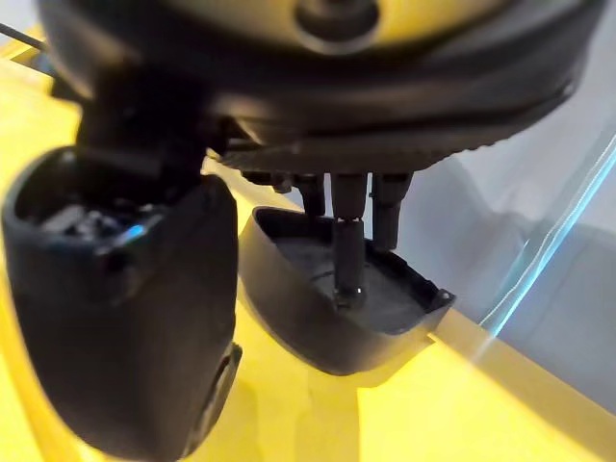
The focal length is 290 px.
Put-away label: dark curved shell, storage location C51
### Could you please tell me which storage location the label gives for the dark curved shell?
Location C51

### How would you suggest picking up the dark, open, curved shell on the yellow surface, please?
Grip it gently by its rim and lift it slowly, keeping clear of the dark prongs above it.

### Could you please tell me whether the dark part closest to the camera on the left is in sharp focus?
No, the dark part closest to the camera on the left looks blurry.

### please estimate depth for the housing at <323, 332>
15.8 centimeters

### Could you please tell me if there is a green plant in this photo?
No, there is no green plant in view.

